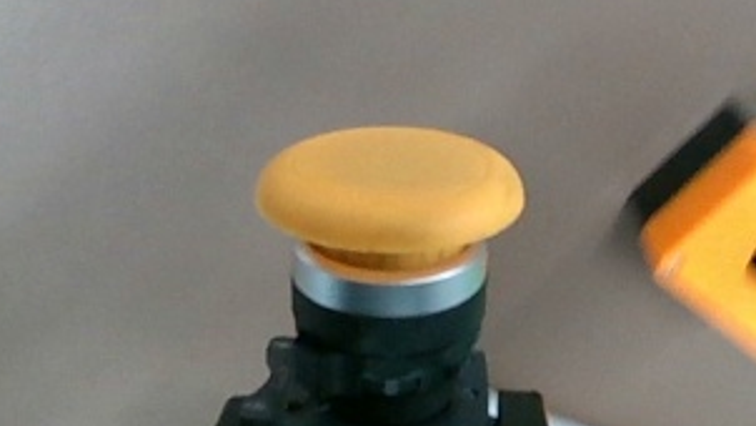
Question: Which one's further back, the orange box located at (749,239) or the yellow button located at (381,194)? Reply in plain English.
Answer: Between the orange box located at (749,239) and the yellow button located at (381,194), the more distant from the lens is the orange box.

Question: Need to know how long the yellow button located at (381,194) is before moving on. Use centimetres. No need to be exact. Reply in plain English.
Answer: The longest measurement of the yellow button located at (381,194) is around 4 cm.

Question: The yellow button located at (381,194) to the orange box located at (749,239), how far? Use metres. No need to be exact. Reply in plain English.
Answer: A string stretched from the yellow button located at (381,194) to the orange box located at (749,239) would measure 0.33 m.

